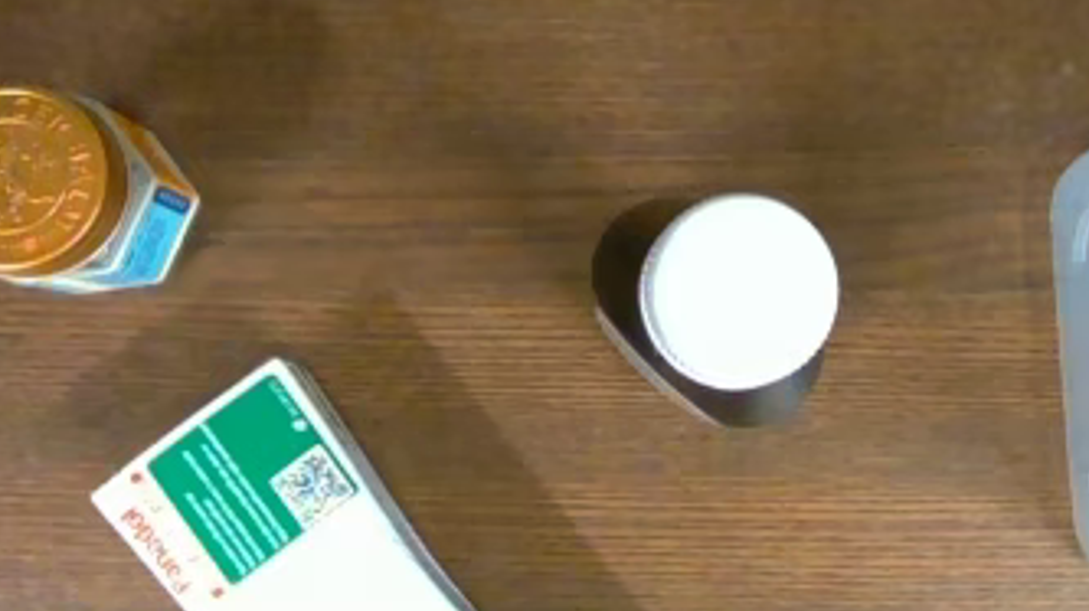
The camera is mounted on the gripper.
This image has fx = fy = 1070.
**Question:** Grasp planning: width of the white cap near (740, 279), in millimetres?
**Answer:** Around 30 mm.

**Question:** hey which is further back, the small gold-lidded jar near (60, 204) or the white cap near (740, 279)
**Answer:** The small gold-lidded jar.

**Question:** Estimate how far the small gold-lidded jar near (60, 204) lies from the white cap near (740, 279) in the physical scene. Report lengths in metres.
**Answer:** Around 0.147 m.

